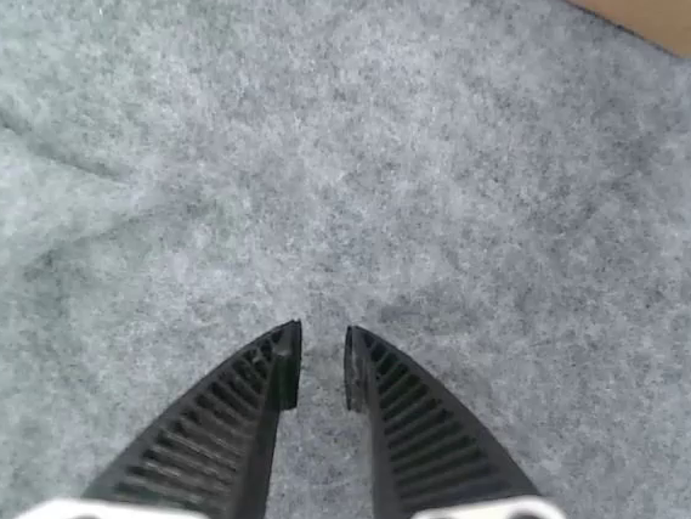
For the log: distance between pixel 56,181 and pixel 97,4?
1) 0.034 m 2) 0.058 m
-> 2) 0.058 m
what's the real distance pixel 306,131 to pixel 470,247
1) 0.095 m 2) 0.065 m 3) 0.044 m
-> 2) 0.065 m
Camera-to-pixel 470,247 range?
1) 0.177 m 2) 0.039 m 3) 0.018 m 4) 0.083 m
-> 1) 0.177 m
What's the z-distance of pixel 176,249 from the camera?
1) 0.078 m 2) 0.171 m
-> 2) 0.171 m
